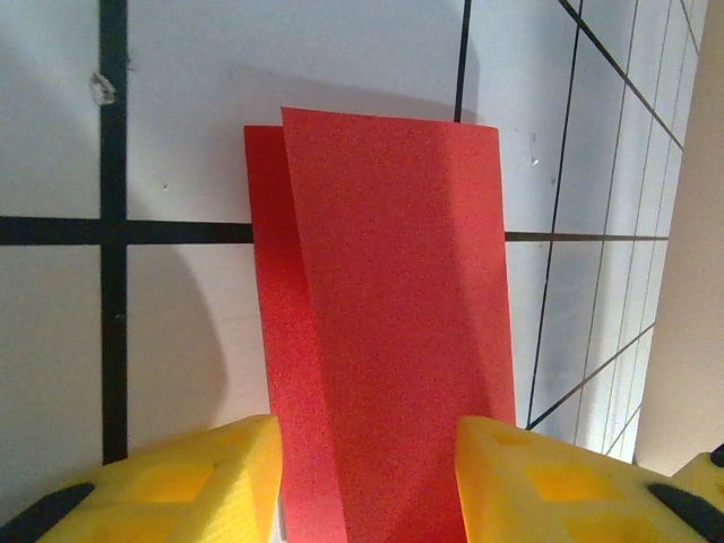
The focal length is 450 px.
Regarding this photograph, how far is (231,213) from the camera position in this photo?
8.5cm

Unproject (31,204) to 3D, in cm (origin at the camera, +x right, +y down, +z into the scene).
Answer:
(-4.5, -1.0, 6.1)

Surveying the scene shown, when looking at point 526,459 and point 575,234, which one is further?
point 575,234

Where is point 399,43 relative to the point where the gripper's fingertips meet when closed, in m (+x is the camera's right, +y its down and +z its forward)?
(0.009, -0.093, 0.020)

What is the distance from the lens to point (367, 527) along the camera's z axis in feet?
0.324

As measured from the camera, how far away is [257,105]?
86mm

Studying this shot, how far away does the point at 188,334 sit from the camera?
82mm

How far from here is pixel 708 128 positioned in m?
0.525

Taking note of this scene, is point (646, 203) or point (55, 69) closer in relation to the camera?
point (55, 69)

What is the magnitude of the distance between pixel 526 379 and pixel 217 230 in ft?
0.606

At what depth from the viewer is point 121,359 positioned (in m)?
0.073

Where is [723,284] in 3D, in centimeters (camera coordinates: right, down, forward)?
(43.4, 1.2, 52.9)

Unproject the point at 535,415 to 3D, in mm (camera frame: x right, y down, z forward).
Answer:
(94, 76, 239)

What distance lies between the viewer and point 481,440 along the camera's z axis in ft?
0.256

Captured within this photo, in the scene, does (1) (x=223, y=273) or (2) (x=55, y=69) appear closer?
(2) (x=55, y=69)

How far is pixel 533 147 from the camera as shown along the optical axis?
185mm

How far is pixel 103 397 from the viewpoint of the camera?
7.2 centimetres

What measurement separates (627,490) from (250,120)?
3.42 inches

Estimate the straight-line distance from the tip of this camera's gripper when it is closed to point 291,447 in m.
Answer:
0.019

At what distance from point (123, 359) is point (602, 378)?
0.369m

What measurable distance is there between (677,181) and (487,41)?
1.559 feet

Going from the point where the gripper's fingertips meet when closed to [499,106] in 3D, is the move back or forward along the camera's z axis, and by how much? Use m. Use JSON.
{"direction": "forward", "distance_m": 0.064}

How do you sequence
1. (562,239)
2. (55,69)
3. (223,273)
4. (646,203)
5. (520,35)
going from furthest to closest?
(646,203), (562,239), (520,35), (223,273), (55,69)

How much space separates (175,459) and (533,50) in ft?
0.599

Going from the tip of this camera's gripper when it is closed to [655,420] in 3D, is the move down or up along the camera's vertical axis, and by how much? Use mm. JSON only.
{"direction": "down", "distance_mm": 158}

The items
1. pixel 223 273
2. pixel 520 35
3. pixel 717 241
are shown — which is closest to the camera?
pixel 223 273

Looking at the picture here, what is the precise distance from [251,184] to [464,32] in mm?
91
